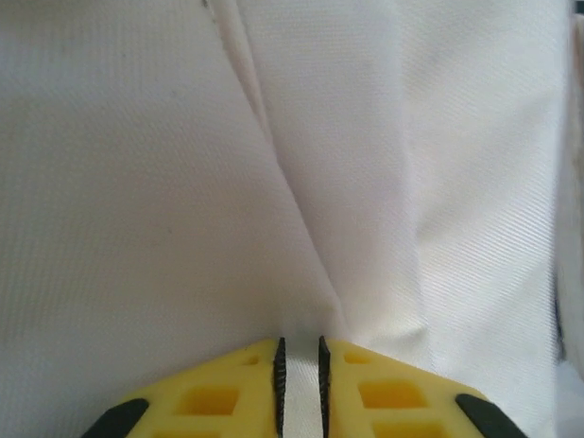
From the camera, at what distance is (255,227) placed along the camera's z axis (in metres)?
0.10

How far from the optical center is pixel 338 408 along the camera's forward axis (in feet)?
0.20

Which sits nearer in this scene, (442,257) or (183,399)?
(183,399)

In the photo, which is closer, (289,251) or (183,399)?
(183,399)

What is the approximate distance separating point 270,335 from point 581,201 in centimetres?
12.4

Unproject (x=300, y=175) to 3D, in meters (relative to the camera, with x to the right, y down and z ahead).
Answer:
(0.002, -0.011, 0.098)

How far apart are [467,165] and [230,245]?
0.08 m

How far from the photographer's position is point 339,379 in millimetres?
70

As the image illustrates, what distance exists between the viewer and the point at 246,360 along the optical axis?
7.9 cm

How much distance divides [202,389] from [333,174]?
0.195ft

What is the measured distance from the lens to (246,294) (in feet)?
0.32

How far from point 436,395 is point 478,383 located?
83 millimetres

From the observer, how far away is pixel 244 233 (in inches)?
3.74

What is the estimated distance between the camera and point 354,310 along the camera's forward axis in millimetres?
106

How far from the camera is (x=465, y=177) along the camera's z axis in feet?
0.38

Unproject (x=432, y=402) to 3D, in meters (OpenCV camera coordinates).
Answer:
(0.024, 0.031, 0.062)

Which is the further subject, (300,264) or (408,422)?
(300,264)

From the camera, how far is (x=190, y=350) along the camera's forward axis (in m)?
0.10

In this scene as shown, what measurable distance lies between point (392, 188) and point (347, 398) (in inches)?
2.31

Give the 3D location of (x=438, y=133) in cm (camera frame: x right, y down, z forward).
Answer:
(4.4, -2.6, 11.1)
